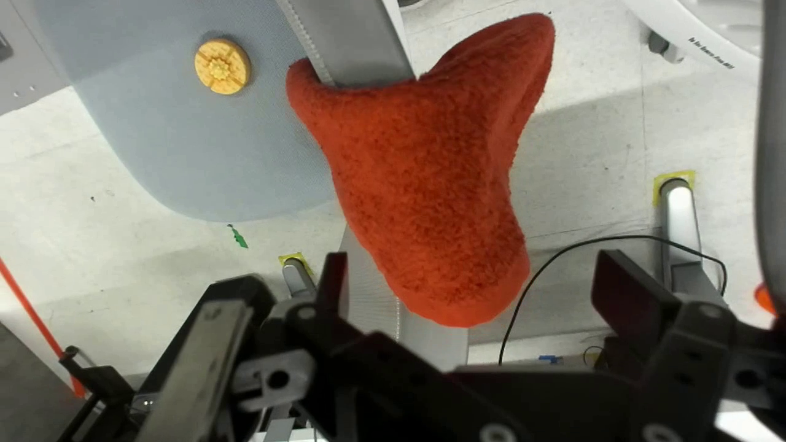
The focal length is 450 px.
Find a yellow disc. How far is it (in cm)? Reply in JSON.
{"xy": [222, 63], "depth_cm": 61.6}
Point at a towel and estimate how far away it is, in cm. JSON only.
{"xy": [416, 137], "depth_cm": 16.2}
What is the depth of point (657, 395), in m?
0.08
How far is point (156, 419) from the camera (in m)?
0.08
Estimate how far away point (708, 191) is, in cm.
110.6
